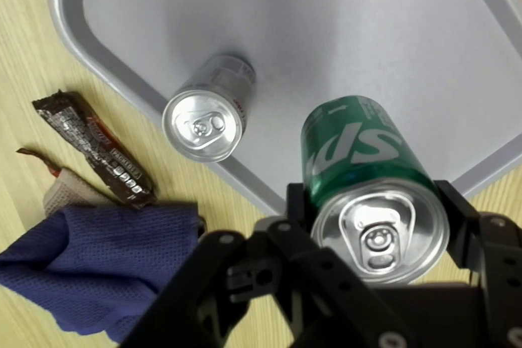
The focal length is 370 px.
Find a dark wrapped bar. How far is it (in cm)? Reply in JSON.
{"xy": [97, 147], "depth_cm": 34.3}
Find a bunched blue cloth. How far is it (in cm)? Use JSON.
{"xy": [102, 263], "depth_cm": 36.6}
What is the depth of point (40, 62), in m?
0.335
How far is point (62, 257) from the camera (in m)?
0.362
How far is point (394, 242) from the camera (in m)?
0.145
